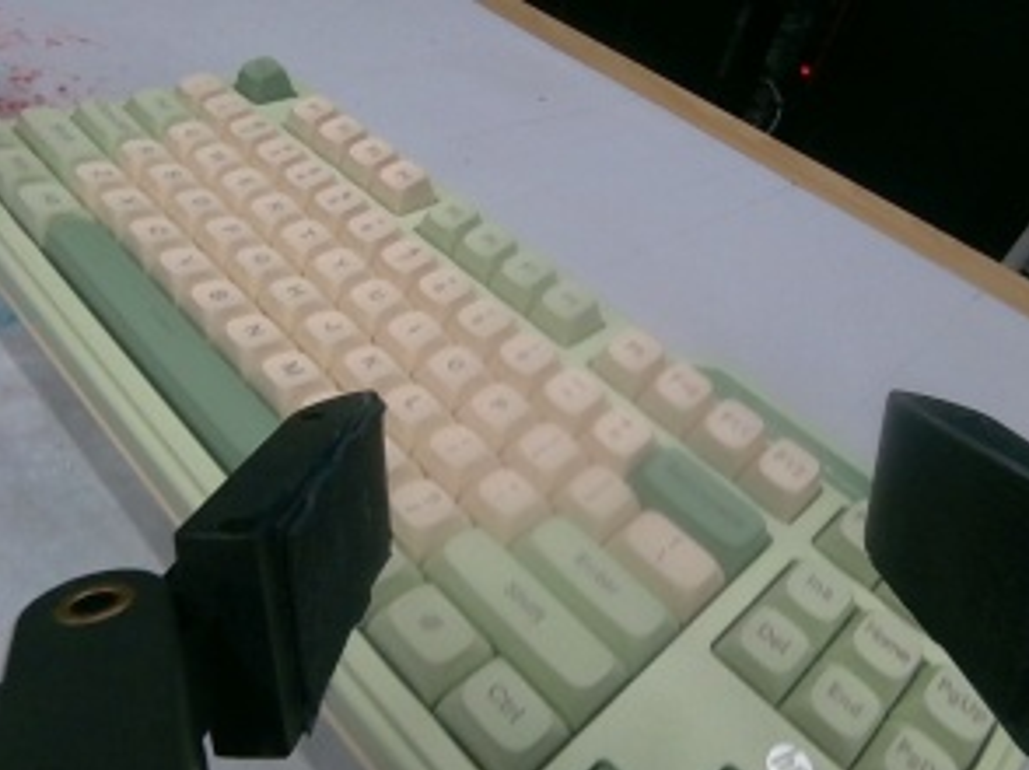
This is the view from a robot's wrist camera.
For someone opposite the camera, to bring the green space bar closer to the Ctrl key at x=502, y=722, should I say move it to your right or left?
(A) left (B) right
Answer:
A
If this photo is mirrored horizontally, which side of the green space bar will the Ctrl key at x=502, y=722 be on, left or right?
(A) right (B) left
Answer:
B
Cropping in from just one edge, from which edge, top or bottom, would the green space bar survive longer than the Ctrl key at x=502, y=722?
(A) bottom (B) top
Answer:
A
